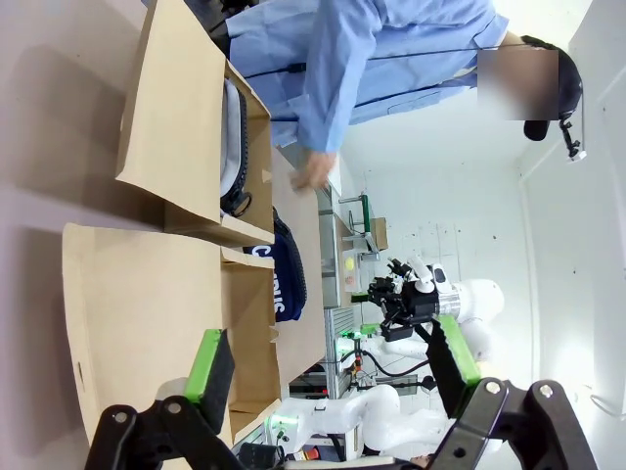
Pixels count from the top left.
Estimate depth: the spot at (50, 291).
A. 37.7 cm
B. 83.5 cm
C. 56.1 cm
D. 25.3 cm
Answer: D. 25.3 cm
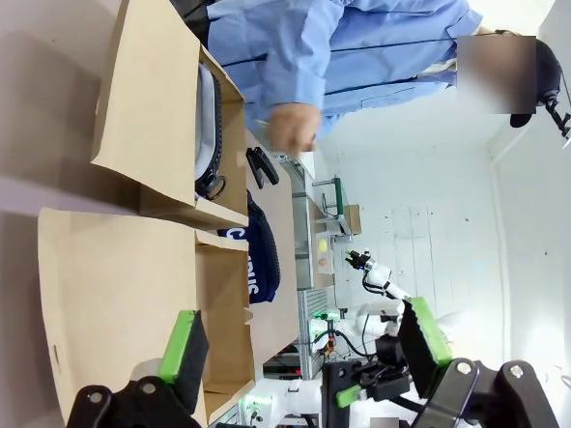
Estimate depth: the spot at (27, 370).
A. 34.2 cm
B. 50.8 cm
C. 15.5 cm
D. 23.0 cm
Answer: D. 23.0 cm
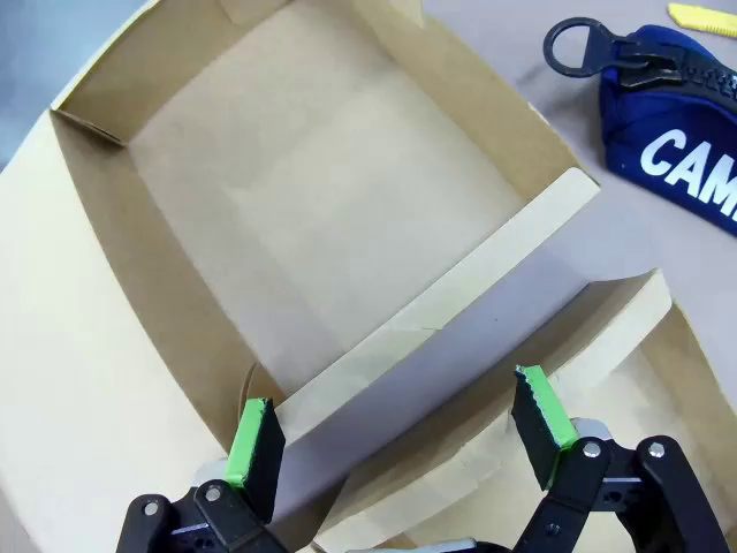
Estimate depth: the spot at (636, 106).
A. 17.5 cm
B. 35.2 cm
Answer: A. 17.5 cm
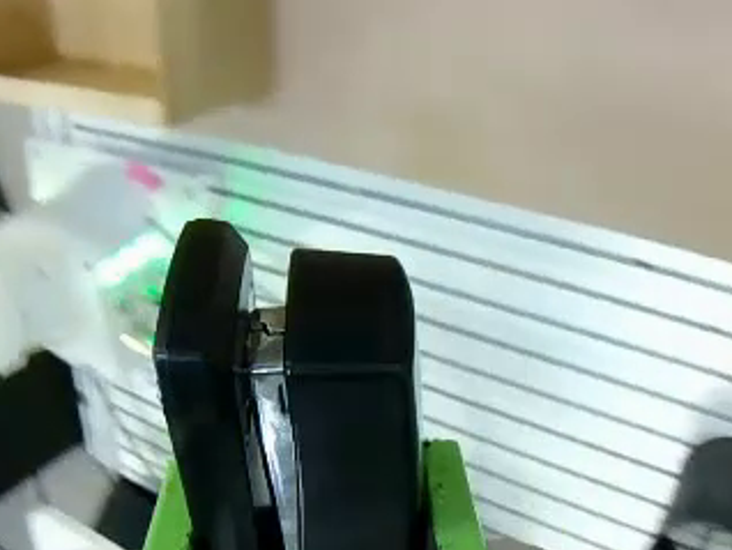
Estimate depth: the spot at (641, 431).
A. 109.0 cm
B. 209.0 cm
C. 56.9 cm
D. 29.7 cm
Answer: C. 56.9 cm
